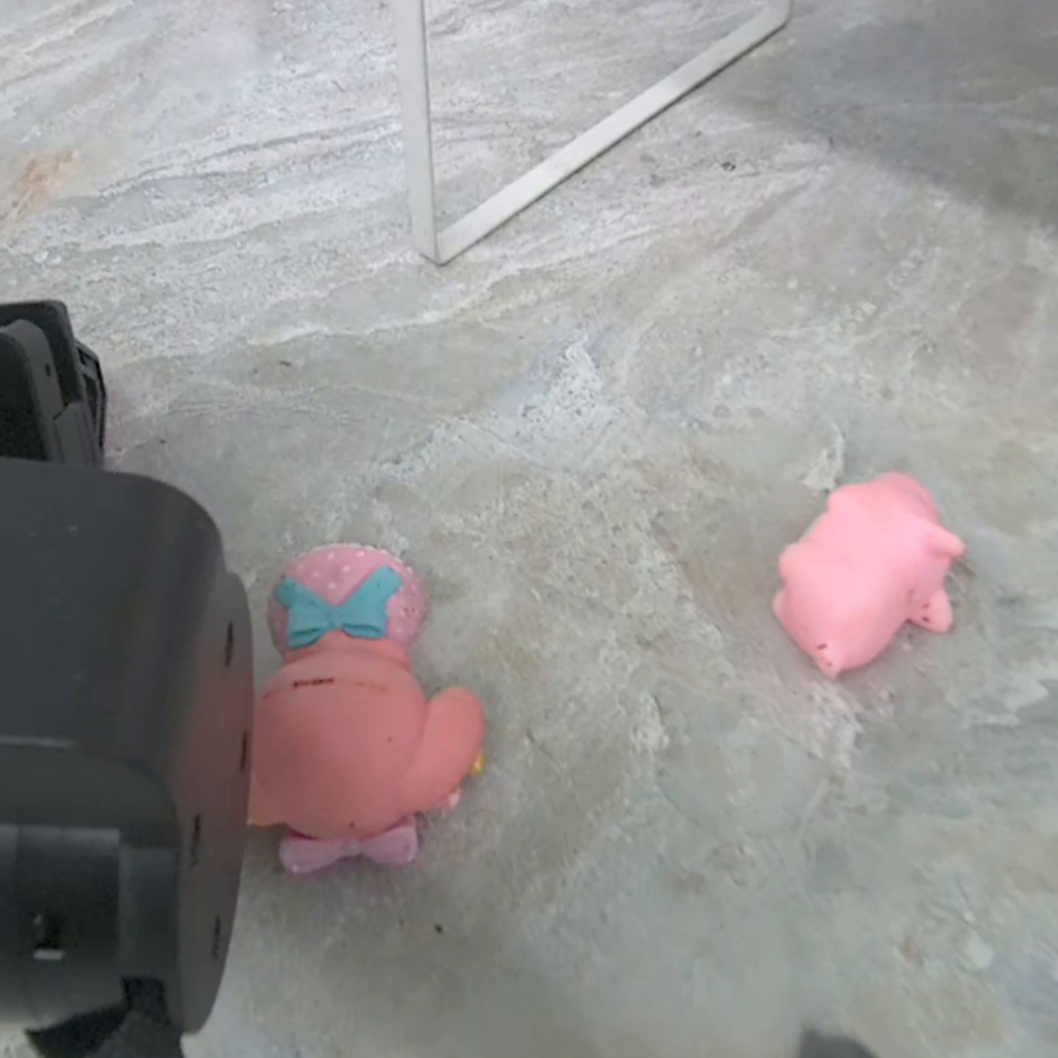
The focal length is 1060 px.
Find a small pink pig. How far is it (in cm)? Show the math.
Location: (874, 554)
Edges: (774, 607), (951, 534)
Size in the image = √((951 - 774)² + (607 - 534)²) = 191 px
Physical size ≈ 4.1 cm
Depth = focal length · physical size / size in the image = 1060 · 4.1 / 191 = 22.8 cm
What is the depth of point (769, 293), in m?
0.34
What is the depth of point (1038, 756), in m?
0.23
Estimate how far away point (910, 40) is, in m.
0.42
